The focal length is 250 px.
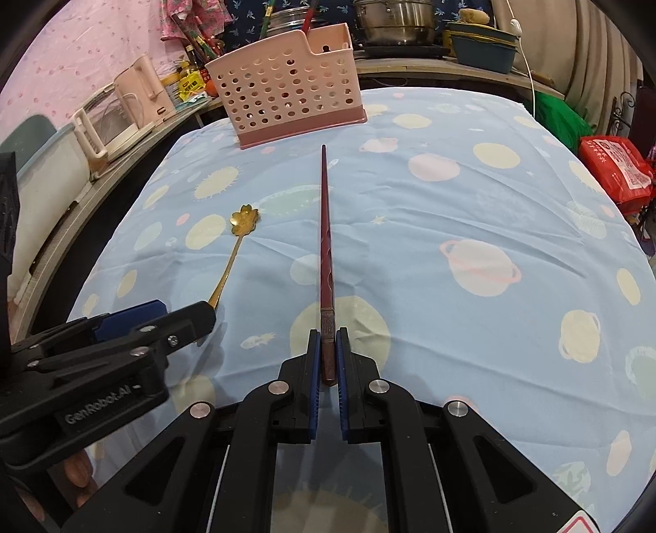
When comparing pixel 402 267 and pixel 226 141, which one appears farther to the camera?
pixel 226 141

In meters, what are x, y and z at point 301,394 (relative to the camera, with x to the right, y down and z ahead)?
(-0.009, 0.038, 0.075)

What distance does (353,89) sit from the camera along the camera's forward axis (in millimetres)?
254

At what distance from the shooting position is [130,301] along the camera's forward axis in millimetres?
185

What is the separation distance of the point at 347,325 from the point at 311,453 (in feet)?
0.223

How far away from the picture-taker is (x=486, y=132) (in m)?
0.228

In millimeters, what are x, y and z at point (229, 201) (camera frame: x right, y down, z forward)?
(-101, -75, 236)

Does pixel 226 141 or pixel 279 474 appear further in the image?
pixel 226 141

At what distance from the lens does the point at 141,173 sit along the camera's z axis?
1.706 ft

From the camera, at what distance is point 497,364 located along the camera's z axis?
0.326ft

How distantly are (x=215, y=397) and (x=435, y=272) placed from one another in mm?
144

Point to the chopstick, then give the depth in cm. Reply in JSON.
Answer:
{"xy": [325, 254], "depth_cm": 15.6}

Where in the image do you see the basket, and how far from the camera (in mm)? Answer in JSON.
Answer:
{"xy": [287, 94], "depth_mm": 260}

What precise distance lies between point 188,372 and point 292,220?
13.2cm

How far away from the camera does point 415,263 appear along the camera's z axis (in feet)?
0.475

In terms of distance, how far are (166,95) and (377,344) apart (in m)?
0.879

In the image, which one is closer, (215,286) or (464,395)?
(464,395)

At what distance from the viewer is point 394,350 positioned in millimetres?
118

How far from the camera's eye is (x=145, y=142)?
1.271 ft
